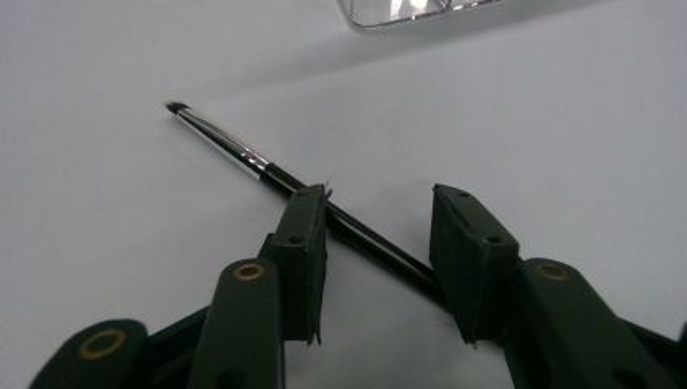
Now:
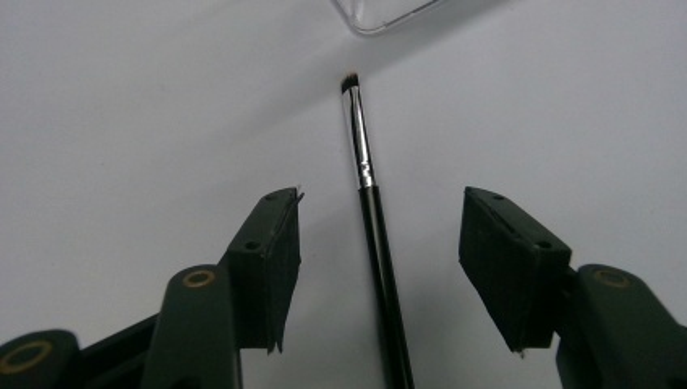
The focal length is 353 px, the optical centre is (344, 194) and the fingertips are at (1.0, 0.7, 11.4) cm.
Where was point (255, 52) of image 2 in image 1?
[252, 29]
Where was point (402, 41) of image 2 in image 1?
[398, 43]
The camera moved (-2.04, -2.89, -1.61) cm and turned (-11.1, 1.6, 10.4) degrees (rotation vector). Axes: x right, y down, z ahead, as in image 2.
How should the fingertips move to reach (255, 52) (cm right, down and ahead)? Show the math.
In image 1: (252, 29)
Lens distortion: small
With the camera's turn undone = (252, 29) rotated by (11.1, -1.6, -10.4) degrees = (191, -42)
Shift in y = -42 - 52 = -94 px
Pixels from centre = -42 - 194 = -236 px
Depth = (focal length · move down - pixels from centre · move ahead) / shift = (353 · (-2.89) - (-236) · (-1.61)) / (-94) = (-1020.17 - 379.96) / (-94) = -1400.13 / (-94) = 14.9 cm
Right of the camera = (x - centre x) · depth / focal length = (255 - 344) · 14.9 / 353 = -3.8 cm
Down from the camera = (y - centre y) · depth / focal length = (52 - 194) · 14.9 / 353 = -6.0 cm
From the fingertips = (right, down, depth) - fingertips = (-3.8, -6.0, 14.9) - (1.0, 0.7, 11.4) = (-4.8, -6.7, 3.5) cm
Between the fingers? no
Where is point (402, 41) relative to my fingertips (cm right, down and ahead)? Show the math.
In image 1: (398, 43)
Lens distortion: small
With the camera's turn undone = (398, 43) rotated by (11.1, -1.6, -10.4) degrees = (356, -53)
Shift in y = -53 - 41 = -94 px
Pixels from centre = -53 - 194 = -247 px
Depth = (focal length · move down - pixels from centre · move ahead) / shift = (353 · (-2.89) - (-247) · (-1.61)) / (-94) = (-1020.17 - 397.67) / (-94) = -1417.84 / (-94) = 15.1 cm
Right of the camera = (x - centre x) · depth / focal length = (402 - 344) · 15.1 / 353 = 2.5 cm
Down from the camera = (y - centre y) · depth / focal length = (41 - 194) · 15.1 / 353 = -6.5 cm
From the fingertips = (right, down, depth) - fingertips = (2.5, -6.5, 15.1) - (1.0, 0.7, 11.4) = (1.5, -7.2, 3.7) cm
Between the fingers? no
